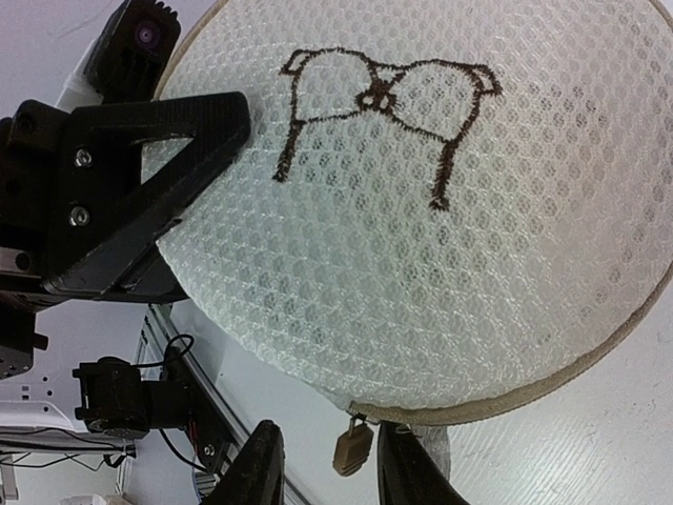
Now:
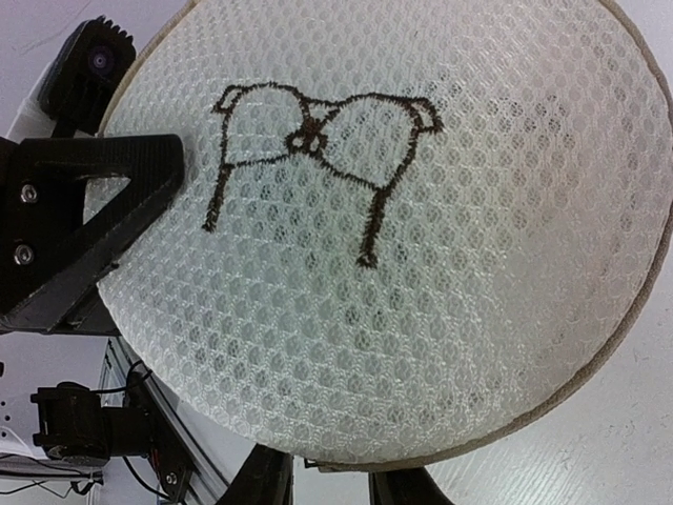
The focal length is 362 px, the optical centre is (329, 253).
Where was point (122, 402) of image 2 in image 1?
[159, 376]
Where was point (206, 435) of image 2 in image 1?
[246, 407]
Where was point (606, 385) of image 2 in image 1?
[631, 364]
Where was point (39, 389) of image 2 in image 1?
[81, 364]
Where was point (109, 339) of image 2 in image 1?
[147, 315]
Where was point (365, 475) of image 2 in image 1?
hidden
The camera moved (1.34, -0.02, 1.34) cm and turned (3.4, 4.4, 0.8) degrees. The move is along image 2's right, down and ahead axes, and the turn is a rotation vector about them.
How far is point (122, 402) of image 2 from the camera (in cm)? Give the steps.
Match in image 1: (159, 376)
Lens distortion: too large to triangulate
Depth by eye ≈ 42.7 cm
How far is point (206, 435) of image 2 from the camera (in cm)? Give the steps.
Match in image 1: (246, 407)
Lens distortion: too large to triangulate
Depth by eye ≈ 33.7 cm
